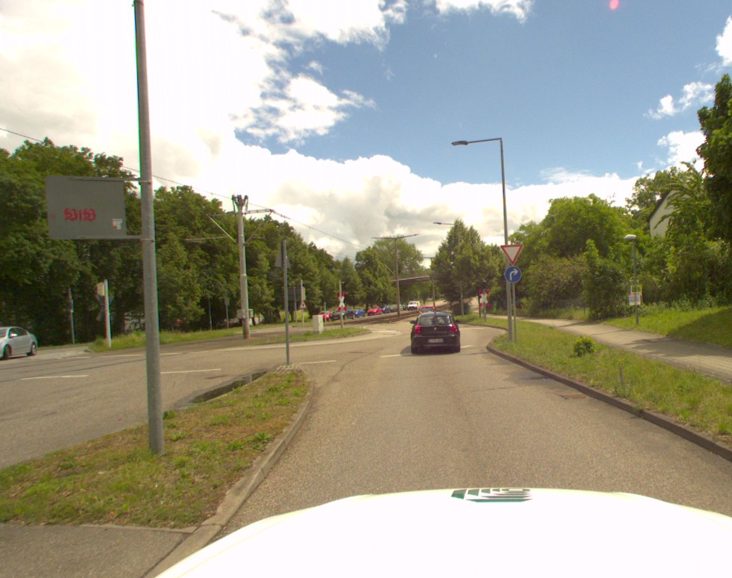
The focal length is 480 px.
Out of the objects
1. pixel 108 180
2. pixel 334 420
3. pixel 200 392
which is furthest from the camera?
pixel 200 392

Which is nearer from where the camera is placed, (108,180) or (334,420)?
(108,180)

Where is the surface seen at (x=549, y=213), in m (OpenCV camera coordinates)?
(17.64, -7.19, 43.55)

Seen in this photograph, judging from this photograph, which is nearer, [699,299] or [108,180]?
[108,180]

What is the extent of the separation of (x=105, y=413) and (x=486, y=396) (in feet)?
20.6

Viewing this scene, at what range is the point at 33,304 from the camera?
4507cm

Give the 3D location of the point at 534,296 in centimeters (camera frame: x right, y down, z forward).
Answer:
(1502, 64, 4057)

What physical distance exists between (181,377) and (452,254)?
37954 millimetres

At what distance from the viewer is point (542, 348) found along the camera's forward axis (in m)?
14.0

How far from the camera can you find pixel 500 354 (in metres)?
14.6

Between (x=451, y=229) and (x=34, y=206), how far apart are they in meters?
31.4

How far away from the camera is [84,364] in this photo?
1873 cm

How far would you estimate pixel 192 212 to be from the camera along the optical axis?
56.5m

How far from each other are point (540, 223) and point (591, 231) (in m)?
6.30

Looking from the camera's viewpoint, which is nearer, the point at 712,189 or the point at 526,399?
the point at 526,399

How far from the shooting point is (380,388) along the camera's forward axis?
987cm

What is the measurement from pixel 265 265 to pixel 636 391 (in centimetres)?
5023

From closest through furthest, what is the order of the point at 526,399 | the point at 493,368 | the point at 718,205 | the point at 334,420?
the point at 334,420 → the point at 526,399 → the point at 493,368 → the point at 718,205

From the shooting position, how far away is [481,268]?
37709 mm

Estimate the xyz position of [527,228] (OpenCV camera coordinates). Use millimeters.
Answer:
(16075, -5996, 45567)

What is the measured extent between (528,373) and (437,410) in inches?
163

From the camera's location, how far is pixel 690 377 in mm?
6784

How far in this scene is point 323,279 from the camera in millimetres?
73154
